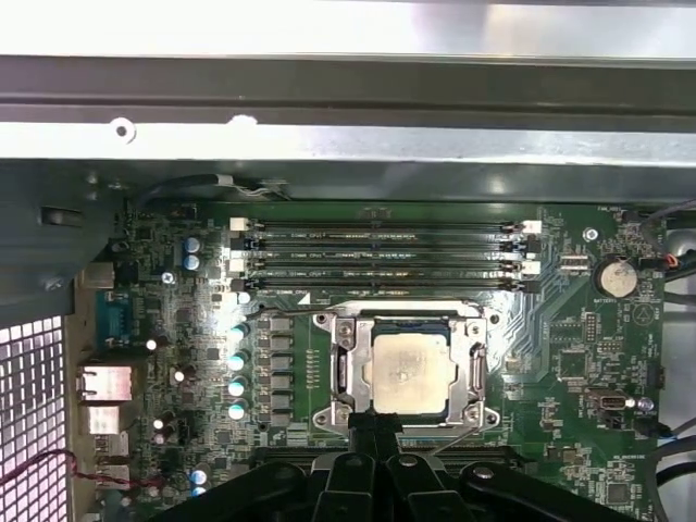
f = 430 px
I need to know: is pixel (183, 257) nearer the camera than pixel (657, 116) is? (yes/no)
No
How far is the green motherboard at pixel (566, 327) located from the cpu at pixel (412, 371) in centimeters? Answer in a sentence.
The direct distance between the green motherboard at pixel (566, 327) and the cpu at pixel (412, 371) works out to 9.1 cm.
What distance separates the green motherboard at pixel (566, 327) from the camera in centimeters? Answer in a sentence.
The green motherboard at pixel (566, 327) lies at roughly 23.9 cm from the camera.
The cpu at pixel (412, 371) is how far from the camera in centimeters? Answer in a sentence.
The cpu at pixel (412, 371) lies at roughly 23.0 cm from the camera.
